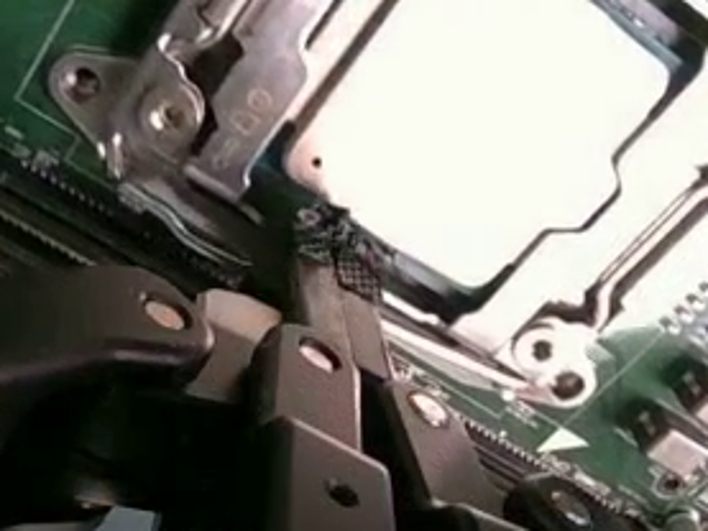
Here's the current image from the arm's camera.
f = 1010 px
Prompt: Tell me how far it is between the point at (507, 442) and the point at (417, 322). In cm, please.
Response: 3.3cm

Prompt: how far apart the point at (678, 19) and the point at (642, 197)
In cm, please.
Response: 2.5cm

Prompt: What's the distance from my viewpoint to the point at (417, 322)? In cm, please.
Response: 16.5cm

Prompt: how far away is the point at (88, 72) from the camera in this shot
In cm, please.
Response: 14.5cm

